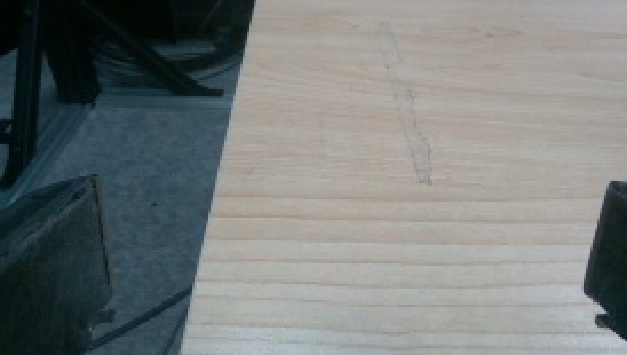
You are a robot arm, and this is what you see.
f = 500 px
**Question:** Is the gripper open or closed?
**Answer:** It's open.

**Question:** What's the z-distance of the spot at pixel x=243, y=349 from the camera? [cm] Just the number.
**Answer:** 16.8

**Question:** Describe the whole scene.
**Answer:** A pale wood-grain tabletop fills most of the view, with a long, narrow grey outline marked on it. Dark gripper jaws show at the left and right edges. To the left of the table is a grey floor with dark supports and some cables.

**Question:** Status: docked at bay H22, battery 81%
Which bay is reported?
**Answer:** The reported bay is H22.

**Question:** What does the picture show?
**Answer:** A light wood-grain surface with a thin outlined mark on it, seen between two dark gripper jaws.

